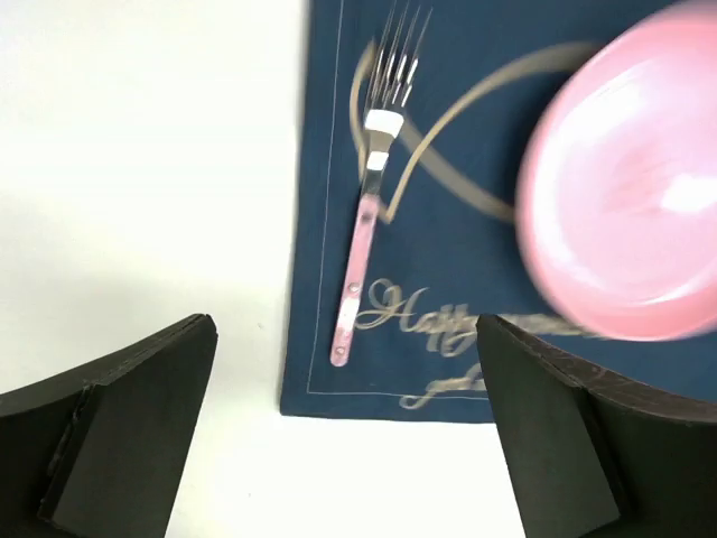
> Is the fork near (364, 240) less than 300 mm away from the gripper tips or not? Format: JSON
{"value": true}
